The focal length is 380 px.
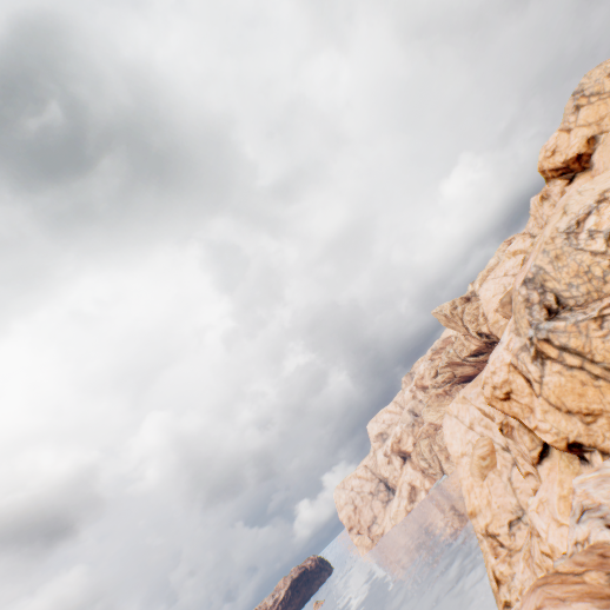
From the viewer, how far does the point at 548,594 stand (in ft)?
33.3

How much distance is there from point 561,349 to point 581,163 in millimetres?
28105

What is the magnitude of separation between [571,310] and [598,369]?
419cm

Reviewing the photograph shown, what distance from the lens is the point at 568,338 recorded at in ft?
82.0

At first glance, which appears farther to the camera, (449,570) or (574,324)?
(449,570)

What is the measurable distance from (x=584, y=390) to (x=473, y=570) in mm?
51145

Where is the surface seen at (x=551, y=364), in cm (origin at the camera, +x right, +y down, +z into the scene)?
(1785, 426, 2687)

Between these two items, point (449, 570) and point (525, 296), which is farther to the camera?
point (449, 570)

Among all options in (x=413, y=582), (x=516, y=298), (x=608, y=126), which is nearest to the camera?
(x=516, y=298)

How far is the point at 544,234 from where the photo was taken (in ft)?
93.8

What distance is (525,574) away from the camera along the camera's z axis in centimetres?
3344

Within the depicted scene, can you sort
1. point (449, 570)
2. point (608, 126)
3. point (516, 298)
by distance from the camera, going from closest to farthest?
point (516, 298)
point (608, 126)
point (449, 570)

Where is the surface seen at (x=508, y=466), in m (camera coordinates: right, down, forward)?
(25.66, 20.25, 47.13)

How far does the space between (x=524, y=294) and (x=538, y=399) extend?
8057 millimetres

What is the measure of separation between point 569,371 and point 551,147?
31.9m

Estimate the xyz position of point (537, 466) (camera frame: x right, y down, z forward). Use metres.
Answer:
(20.39, 14.07, 32.71)

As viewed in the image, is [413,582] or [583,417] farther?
[413,582]

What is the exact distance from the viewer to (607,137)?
35.6 meters

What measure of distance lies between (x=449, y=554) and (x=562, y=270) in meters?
73.3

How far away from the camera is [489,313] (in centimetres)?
5266

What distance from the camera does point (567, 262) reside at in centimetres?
2539

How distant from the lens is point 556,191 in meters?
43.6

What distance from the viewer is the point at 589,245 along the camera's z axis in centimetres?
2418
